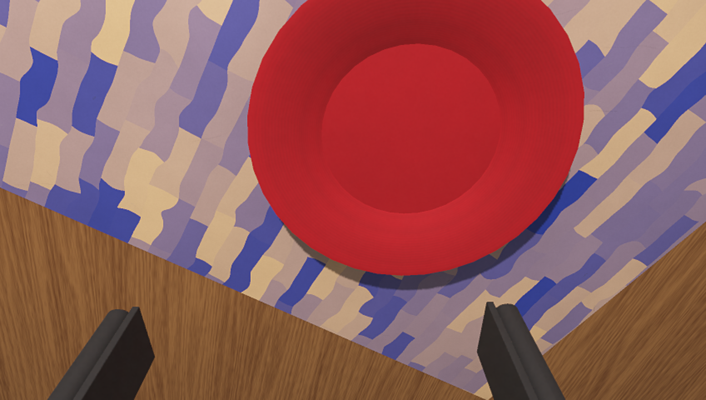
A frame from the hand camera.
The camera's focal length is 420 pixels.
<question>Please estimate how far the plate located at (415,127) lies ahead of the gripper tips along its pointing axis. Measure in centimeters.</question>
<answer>11.7 cm.</answer>
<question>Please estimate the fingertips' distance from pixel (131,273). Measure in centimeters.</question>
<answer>20.1 cm.</answer>
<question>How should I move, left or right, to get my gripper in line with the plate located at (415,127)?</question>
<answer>Right.</answer>
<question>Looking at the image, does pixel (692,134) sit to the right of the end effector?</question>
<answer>Yes.</answer>
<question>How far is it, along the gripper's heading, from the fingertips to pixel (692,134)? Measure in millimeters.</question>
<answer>118 mm.</answer>
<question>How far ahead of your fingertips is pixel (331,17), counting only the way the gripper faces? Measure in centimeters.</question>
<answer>10.7 cm.</answer>
